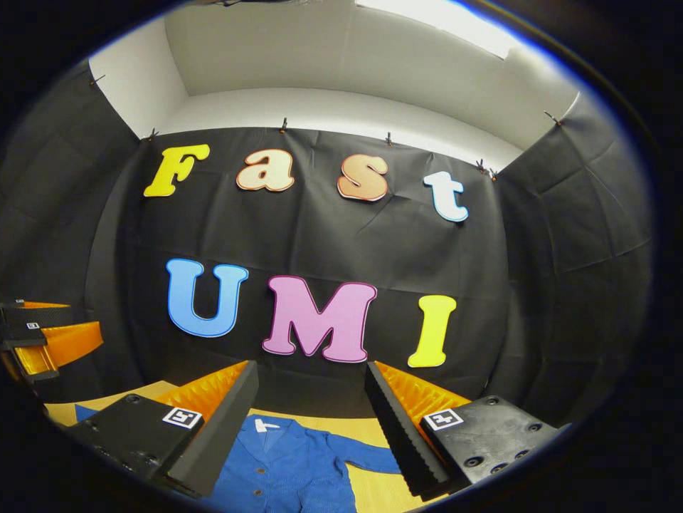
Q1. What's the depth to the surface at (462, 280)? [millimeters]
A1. 802 millimeters

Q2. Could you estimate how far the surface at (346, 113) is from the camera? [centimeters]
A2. 191.2 centimeters

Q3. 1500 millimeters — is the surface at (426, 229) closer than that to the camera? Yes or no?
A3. Yes

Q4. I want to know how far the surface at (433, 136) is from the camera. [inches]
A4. 79.5 inches

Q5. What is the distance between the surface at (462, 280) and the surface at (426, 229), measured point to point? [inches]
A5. 10.5 inches

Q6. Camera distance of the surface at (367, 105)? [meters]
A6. 1.997 meters

